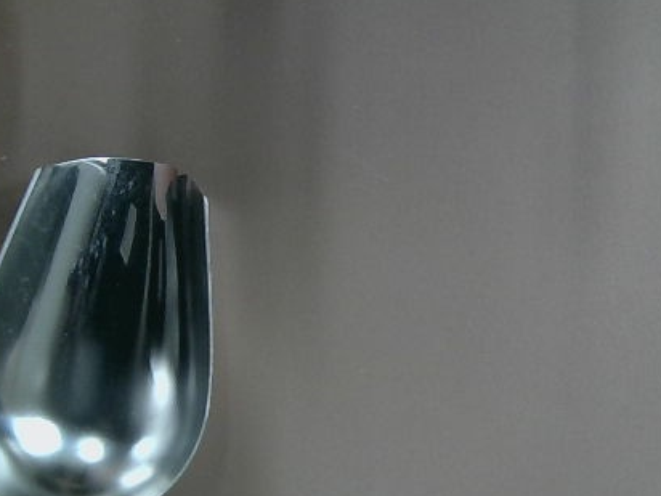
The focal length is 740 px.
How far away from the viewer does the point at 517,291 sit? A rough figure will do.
13 inches, roughly.
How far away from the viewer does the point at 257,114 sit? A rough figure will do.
13 inches, roughly.
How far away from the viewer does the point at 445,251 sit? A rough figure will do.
13 inches, roughly.
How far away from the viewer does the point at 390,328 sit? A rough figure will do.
13 inches, roughly.
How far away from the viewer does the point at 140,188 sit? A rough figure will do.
12 inches, roughly.
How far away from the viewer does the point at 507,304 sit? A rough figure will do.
13 inches, roughly.
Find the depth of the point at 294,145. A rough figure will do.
Approximately 13 inches.
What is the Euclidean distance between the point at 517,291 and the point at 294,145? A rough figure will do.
Somewhere around 5 inches.
